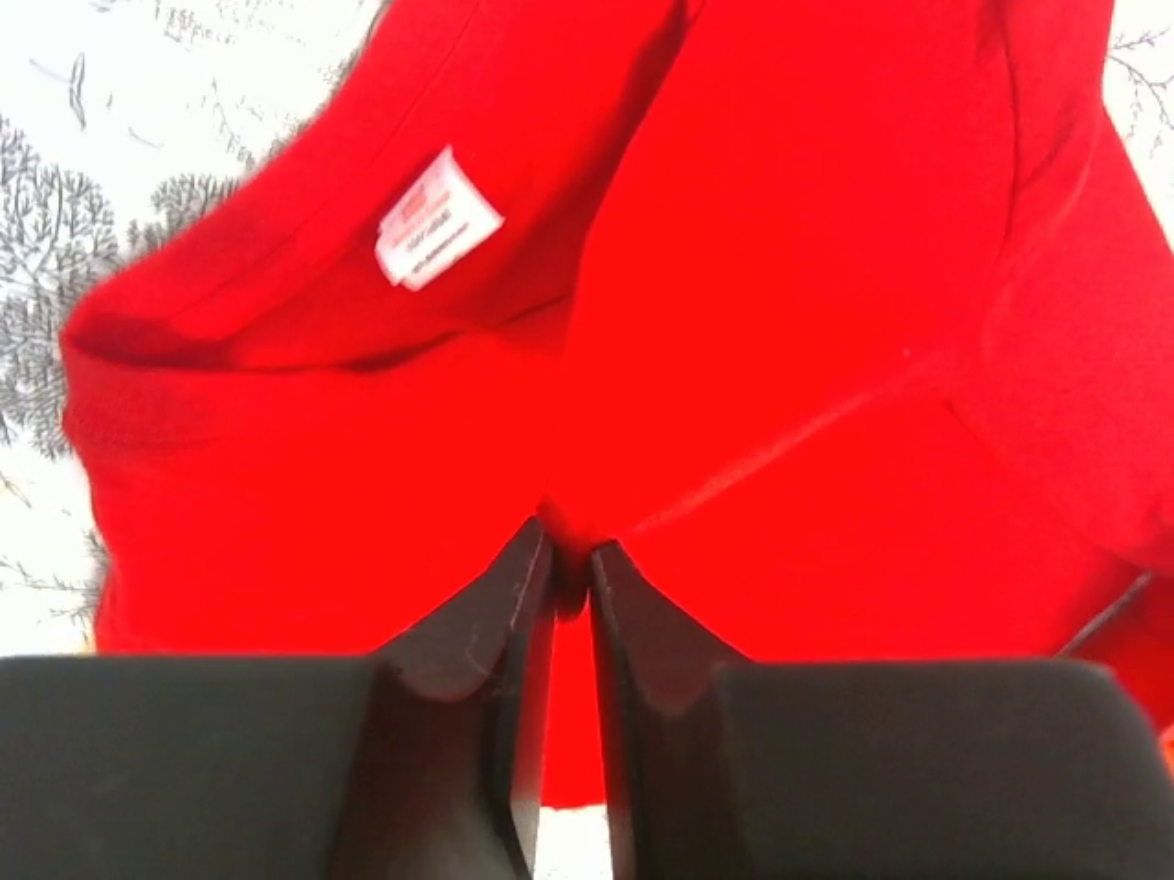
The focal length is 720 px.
Question: Is the red shirt at (789, 275) closest to the left or right edge of the photo? Format: JSON
Answer: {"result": "right"}

Question: To centre the red shirt at (789, 275) in the photo, should the camera be panned right or left? Format: JSON
Answer: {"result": "right"}

